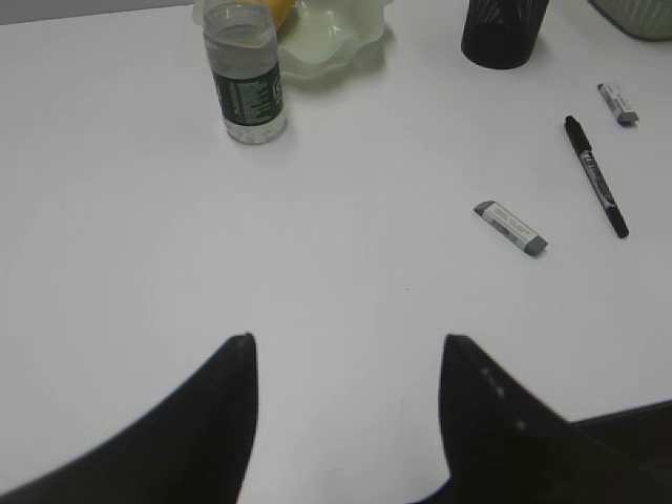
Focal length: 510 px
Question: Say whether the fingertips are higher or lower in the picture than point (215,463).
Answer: higher

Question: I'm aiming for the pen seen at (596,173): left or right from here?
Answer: right

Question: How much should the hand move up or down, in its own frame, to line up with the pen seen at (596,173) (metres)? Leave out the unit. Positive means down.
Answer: 0.043

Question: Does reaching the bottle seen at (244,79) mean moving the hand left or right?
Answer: left

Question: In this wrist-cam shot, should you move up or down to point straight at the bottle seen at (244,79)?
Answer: up

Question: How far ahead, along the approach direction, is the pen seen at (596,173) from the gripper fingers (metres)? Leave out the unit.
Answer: 0.349

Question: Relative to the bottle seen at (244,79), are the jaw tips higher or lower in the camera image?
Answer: lower

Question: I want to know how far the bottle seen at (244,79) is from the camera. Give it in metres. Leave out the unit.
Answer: 0.433

